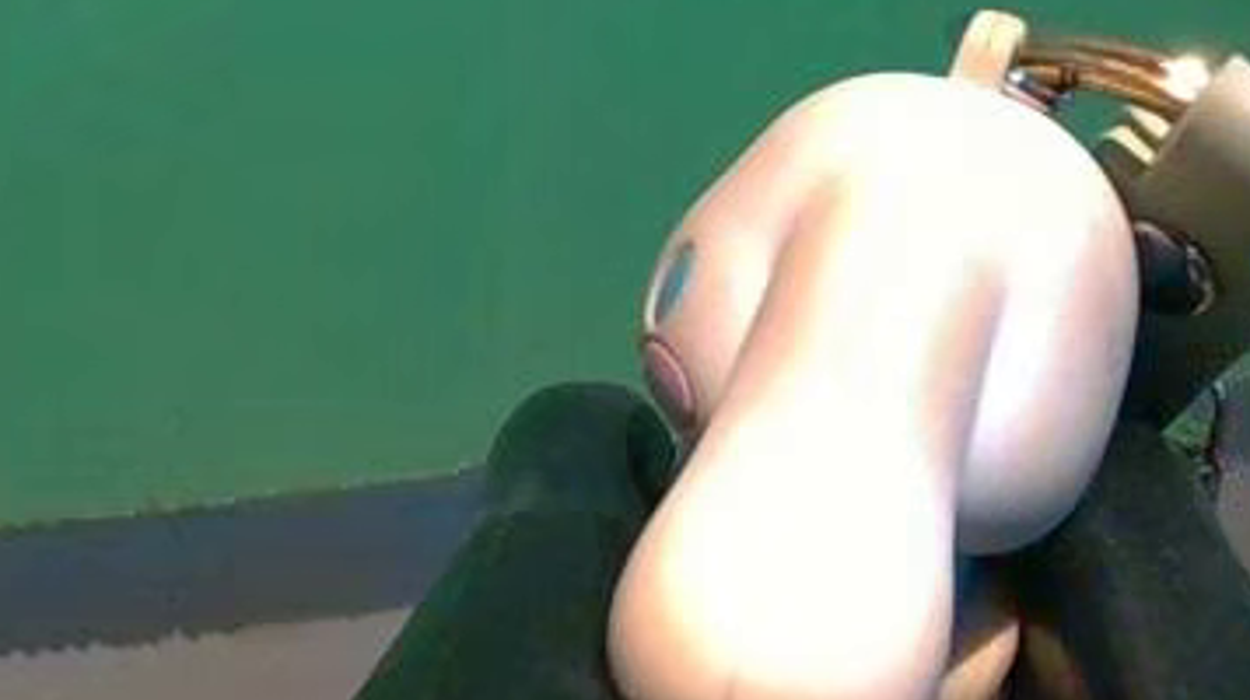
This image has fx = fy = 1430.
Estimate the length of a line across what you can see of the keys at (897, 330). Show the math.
Real span ≈ 2.6 cm
Opposite edges: (729, 172), (1076, 498)
Span in pixels = √((1076 − 729)² + (498 − 172)²) = 476 px
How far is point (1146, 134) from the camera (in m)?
0.085
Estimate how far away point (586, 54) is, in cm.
28.7
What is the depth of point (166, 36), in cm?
25.6
